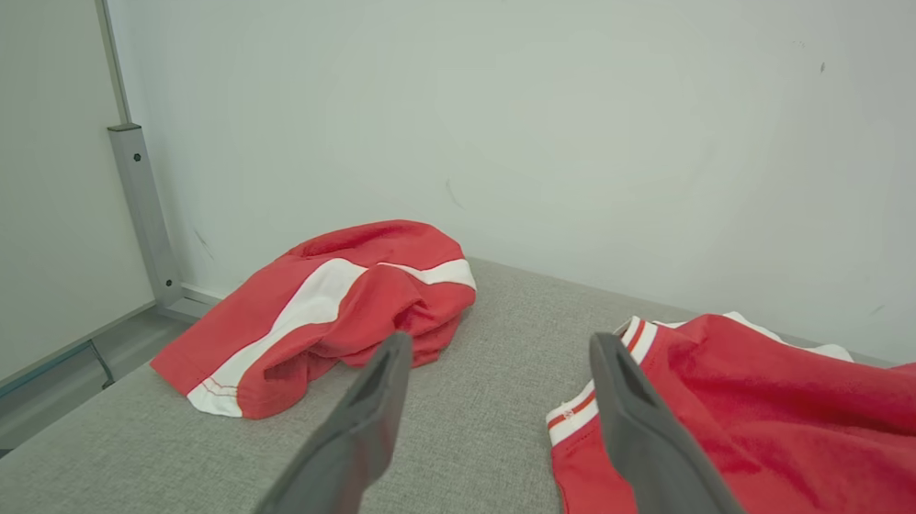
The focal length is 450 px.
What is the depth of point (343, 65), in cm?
56.9
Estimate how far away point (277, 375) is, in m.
0.248
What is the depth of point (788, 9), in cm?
44.2
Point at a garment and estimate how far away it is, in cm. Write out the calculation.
Position in the image: (375, 279)
Edge pixels: (157, 371), (469, 267)
Size in the image = √((469 − 157)² + (371 − 267)²) = 329 px
Actual size ≈ 21.6 cm
Distance = focal length × actual size / size in the image = 450 × 21.6 / 329 = 29.5 cm
